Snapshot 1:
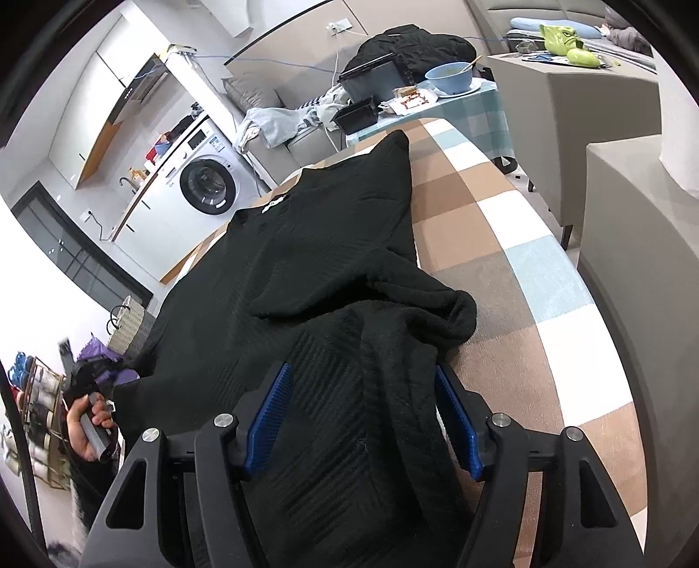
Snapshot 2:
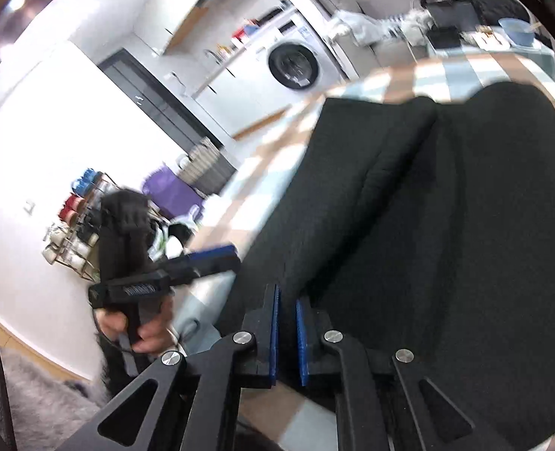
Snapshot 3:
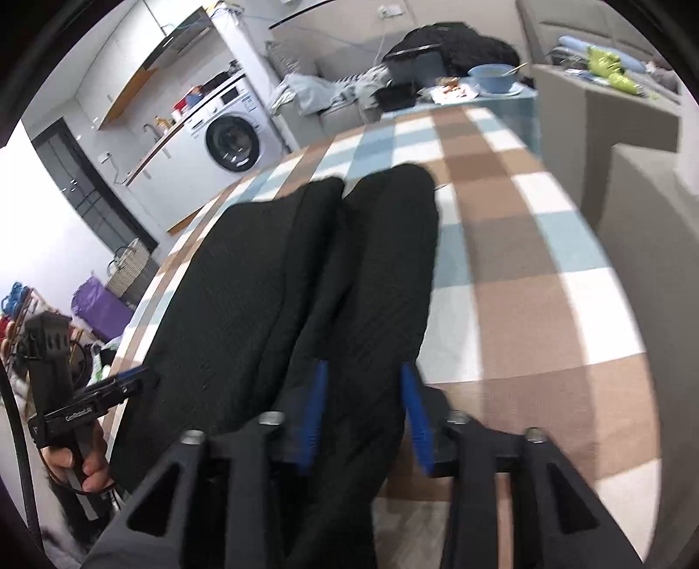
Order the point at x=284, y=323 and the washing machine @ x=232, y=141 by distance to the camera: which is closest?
Of the point at x=284, y=323 and the washing machine @ x=232, y=141, the lower depth value goes to the point at x=284, y=323.
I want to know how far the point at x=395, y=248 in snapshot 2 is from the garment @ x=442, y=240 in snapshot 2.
The garment @ x=442, y=240 in snapshot 2 lies at a distance from the point at x=395, y=248 in snapshot 2 of about 3.6cm.
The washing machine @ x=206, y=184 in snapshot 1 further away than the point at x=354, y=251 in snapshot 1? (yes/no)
Yes
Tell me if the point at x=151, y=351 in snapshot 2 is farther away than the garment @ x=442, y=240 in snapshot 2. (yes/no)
Yes
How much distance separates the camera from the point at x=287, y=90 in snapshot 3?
The z-distance from the camera to the point at x=287, y=90 in snapshot 3 is 113.9cm.
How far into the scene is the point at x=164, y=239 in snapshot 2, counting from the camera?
The z-distance from the camera to the point at x=164, y=239 in snapshot 2 is 120.6cm.
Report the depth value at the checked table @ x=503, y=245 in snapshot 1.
The camera is separated from the checked table @ x=503, y=245 in snapshot 1 by 17.6cm.
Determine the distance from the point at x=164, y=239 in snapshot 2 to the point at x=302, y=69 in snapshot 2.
The distance separating the point at x=164, y=239 in snapshot 2 and the point at x=302, y=69 in snapshot 2 is roughly 171.3cm.
